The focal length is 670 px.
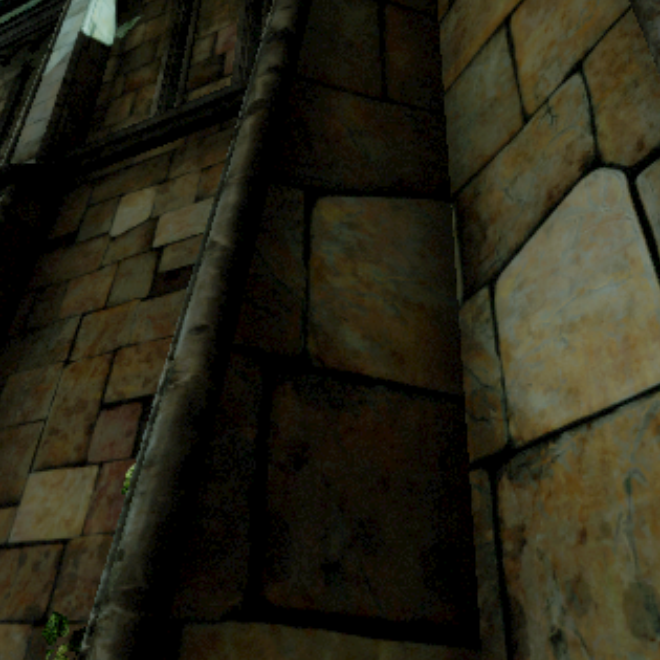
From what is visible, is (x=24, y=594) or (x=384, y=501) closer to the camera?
(x=384, y=501)

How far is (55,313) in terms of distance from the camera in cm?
528

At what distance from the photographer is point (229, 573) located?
1.30 meters

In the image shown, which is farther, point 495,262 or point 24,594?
point 24,594

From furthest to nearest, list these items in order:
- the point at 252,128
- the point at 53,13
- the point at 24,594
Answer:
the point at 53,13 > the point at 24,594 > the point at 252,128

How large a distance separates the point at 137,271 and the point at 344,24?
3.31m

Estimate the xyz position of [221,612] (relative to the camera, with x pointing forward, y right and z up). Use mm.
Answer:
(1268, -203, -498)

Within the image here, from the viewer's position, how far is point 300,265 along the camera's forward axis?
5.58 feet

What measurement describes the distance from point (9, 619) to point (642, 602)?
12.2 feet

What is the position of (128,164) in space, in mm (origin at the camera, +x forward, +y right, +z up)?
(6137, -1945, 1603)

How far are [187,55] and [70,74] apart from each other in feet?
4.33

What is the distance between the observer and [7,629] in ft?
12.5

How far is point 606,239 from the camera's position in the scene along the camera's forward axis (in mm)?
1419

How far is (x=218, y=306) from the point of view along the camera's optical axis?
4.68ft

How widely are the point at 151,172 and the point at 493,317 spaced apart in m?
4.85

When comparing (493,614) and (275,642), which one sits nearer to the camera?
(275,642)

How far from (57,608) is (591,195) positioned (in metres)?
3.54

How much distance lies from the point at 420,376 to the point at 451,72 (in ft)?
3.91

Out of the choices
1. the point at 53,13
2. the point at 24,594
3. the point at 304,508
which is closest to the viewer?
the point at 304,508

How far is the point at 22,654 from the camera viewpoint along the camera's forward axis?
3.68 metres

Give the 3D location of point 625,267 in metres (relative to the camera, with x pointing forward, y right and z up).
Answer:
(1.36, 0.57, 0.13)

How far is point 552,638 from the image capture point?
51.0 inches

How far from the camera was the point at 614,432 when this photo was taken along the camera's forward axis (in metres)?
1.28
